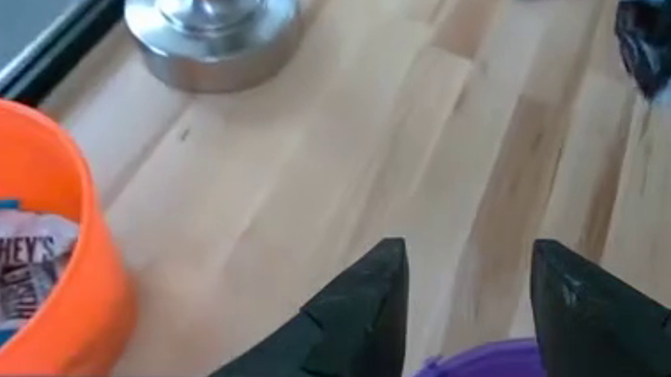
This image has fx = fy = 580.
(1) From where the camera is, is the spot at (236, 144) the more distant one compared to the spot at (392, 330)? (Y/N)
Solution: Y.
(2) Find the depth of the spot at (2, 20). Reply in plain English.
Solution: The camera is separated from the spot at (2, 20) by 70.3 inches.
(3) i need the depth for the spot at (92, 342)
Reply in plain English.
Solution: Along the camera's viewing axis, the spot at (92, 342) is 12.1 inches out.
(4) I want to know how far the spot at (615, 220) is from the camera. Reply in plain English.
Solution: As far as I can tell, the spot at (615, 220) is 14.7 inches from the camera.
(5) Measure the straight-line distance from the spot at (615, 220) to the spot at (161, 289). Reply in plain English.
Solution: The spot at (161, 289) lies at a distance from the spot at (615, 220) of about 11.7 inches.
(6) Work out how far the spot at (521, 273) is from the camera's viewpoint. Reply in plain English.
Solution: The photo places the spot at (521, 273) at a depth of 14.1 inches.
